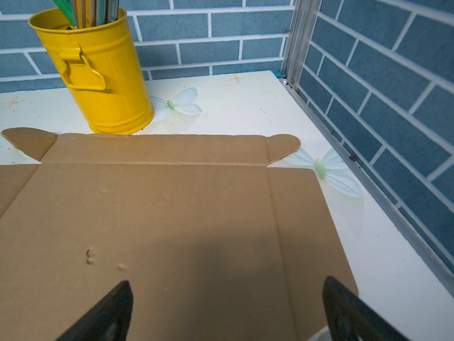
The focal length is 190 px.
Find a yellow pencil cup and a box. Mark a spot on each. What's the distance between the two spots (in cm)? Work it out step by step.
Yellow pencil cup: at (94, 57), depth ~ 19.5 cm
Box: at (213, 228), depth ~ 18.8 cm
Difference across the image ~ 20.1 cm
Depth difference = 19.5 - 18.8 = 0.7 cm
Distance = sqrt(difference across the image**2 + depth difference**2) = sqrt(20.1**2 + 0.7**2) = 20.1 cm
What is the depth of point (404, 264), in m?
0.174
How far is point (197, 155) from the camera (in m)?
0.249
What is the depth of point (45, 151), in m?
0.246
